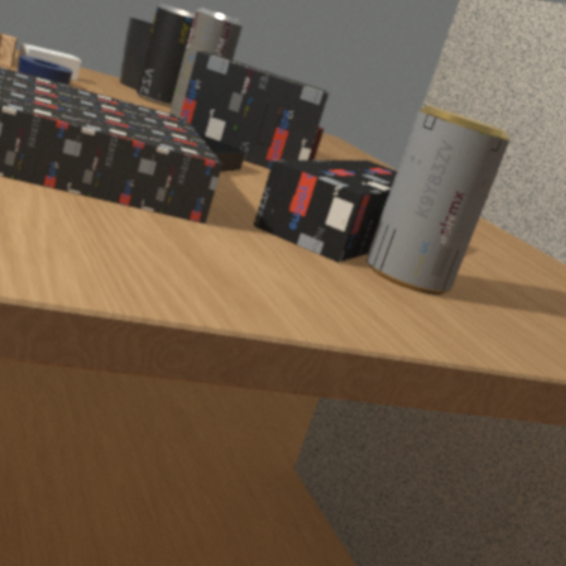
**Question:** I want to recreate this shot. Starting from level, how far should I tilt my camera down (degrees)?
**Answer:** 16 degrees

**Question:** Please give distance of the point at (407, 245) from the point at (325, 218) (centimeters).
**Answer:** 6.3 cm

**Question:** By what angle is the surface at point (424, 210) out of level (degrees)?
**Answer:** 90 degrees

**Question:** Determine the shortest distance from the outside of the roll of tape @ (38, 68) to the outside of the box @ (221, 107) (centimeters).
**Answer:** 17.5 cm

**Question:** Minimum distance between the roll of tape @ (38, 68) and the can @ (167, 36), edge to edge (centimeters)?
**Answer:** 11.4 cm

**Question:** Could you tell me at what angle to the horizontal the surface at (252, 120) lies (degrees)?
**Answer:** 90 degrees

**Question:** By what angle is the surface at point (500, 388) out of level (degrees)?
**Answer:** 90 degrees

